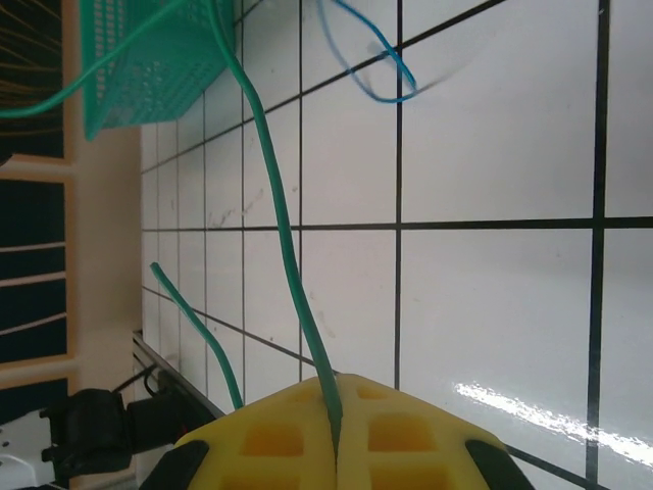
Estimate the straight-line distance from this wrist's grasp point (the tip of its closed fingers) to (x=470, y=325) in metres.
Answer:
0.119

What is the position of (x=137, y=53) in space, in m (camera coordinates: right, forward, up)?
(-0.155, 0.327, 0.160)

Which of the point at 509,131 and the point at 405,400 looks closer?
the point at 405,400

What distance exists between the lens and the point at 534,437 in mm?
168

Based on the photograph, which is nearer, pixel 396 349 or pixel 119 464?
pixel 396 349

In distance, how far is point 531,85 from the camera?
166 millimetres

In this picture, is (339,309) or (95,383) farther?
(95,383)

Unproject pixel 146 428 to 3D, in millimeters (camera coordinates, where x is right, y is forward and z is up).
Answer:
(-212, 472, -211)

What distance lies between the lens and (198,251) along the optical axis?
1.587ft

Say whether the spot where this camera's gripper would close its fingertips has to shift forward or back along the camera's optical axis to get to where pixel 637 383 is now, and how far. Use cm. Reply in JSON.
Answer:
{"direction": "forward", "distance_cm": 4.7}

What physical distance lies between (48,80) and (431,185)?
0.757 m

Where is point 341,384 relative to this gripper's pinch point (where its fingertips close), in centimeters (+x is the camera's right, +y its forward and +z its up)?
(0.1, -0.9, 0.6)

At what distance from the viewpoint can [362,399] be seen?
0.255 ft

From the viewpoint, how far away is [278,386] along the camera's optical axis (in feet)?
1.110

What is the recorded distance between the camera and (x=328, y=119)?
0.908 ft

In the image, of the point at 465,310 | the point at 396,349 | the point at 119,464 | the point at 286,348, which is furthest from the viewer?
the point at 119,464

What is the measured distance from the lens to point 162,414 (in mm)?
488

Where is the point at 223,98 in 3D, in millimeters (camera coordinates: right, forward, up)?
(-106, 416, 156)

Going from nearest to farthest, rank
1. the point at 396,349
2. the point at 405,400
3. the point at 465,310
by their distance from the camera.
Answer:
the point at 405,400, the point at 465,310, the point at 396,349

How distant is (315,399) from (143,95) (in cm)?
42.8

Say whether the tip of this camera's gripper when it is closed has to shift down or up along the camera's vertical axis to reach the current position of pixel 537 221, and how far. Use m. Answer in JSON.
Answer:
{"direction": "up", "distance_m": 0.046}

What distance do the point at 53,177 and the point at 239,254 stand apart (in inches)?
19.92

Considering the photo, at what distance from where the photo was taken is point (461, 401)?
197 millimetres

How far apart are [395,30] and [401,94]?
0.123ft

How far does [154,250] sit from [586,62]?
625 millimetres

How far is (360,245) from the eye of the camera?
25.3 cm

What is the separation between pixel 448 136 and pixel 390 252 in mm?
71
